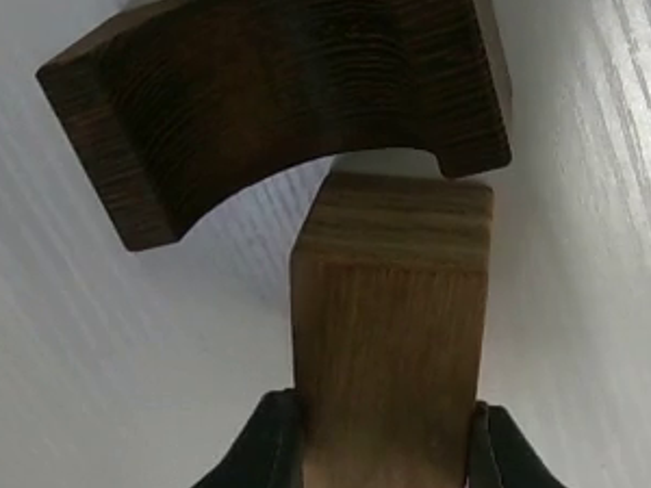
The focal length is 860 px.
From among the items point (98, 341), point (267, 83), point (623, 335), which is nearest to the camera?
point (267, 83)

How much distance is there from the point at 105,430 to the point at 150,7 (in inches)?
3.83

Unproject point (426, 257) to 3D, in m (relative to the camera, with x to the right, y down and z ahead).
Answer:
(0.015, 0.002, 0.127)

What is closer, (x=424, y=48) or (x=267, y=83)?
(x=424, y=48)

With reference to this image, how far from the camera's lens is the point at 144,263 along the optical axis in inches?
6.56

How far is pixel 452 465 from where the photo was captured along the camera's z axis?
0.456ft

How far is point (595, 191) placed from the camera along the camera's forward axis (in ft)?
0.468

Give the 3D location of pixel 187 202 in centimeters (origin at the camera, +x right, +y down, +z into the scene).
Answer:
(-2.0, -0.6, 13.0)

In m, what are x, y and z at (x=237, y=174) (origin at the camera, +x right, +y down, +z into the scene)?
(-0.013, -0.011, 0.135)

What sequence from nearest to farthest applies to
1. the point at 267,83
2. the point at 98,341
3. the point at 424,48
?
the point at 424,48 < the point at 267,83 < the point at 98,341

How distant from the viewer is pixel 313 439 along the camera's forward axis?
0.142 meters

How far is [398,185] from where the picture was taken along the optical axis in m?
0.147

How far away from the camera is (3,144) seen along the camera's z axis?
15.9cm

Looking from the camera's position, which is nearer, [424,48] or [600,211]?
[424,48]

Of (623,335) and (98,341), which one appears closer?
(623,335)

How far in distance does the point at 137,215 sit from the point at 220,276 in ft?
0.131

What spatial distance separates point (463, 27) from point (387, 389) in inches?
2.27

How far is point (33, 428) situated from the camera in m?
0.194

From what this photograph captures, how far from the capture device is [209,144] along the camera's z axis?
13.1 centimetres

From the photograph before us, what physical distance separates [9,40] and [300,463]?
88mm

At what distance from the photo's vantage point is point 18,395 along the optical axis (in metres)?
0.190

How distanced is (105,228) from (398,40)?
0.076 metres

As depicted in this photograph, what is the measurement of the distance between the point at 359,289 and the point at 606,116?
4.9 centimetres
